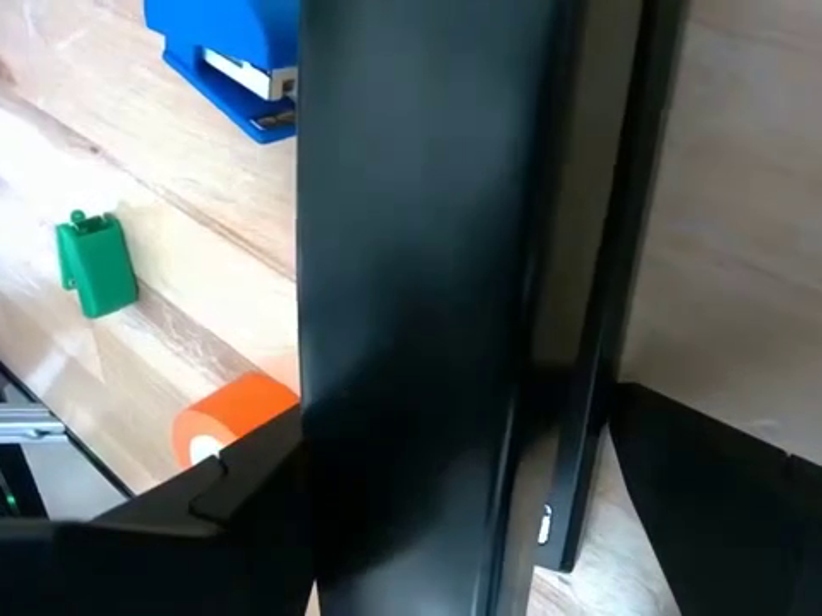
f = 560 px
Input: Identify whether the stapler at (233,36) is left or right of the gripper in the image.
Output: Going by the photo, left.
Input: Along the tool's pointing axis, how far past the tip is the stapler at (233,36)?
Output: 2.4cm more.
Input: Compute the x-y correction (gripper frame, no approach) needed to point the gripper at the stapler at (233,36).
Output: Shift 4.8cm to the left and 6.8cm up.
